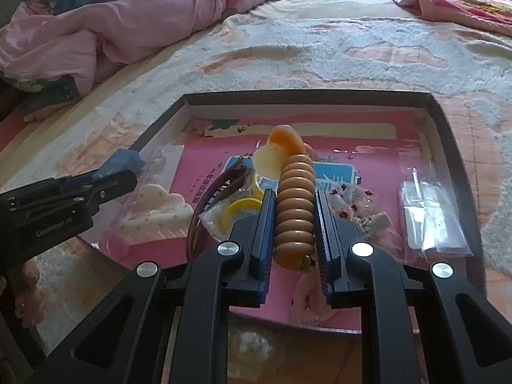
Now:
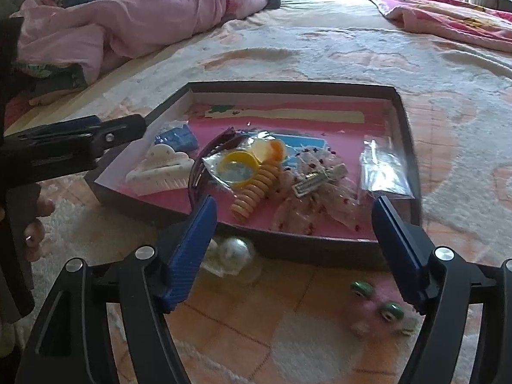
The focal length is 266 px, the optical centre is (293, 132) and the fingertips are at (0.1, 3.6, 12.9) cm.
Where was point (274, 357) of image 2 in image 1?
out of view
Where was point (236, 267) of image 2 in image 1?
[255, 363]
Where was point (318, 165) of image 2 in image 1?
[351, 214]
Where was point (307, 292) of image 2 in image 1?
[341, 374]
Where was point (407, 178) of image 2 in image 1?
[461, 223]
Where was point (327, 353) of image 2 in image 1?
out of view
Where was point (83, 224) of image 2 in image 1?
[75, 278]
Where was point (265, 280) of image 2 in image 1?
[290, 363]
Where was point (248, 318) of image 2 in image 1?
out of view
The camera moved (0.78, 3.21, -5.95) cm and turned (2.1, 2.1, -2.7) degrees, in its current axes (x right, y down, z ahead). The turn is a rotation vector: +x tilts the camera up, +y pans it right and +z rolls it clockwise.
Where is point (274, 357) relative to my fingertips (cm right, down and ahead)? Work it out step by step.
Same point in image 1: out of view, so can't triangulate
Estimated depth ~ 11.4 cm
Right of the camera ~ -1.1 cm
Down from the camera ~ 13.1 cm
From the fingertips = (right, down, depth) - fingertips = (-1.1, 13.1, 11.4) - (0.1, 3.6, 12.9) = (-1.2, 9.5, -1.5) cm
Between the fingers? no
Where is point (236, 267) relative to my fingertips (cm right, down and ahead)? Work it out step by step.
Same point in image 1: (255, 363)
Lens distortion: too large to triangulate
Estimated depth ~ 14.2 cm
Right of the camera ~ -3.4 cm
Down from the camera ~ 8.1 cm
From the fingertips = (right, down, depth) - fingertips = (-3.4, 8.1, 14.2) - (0.1, 3.6, 12.9) = (-3.5, 4.5, 1.3) cm
Between the fingers? no
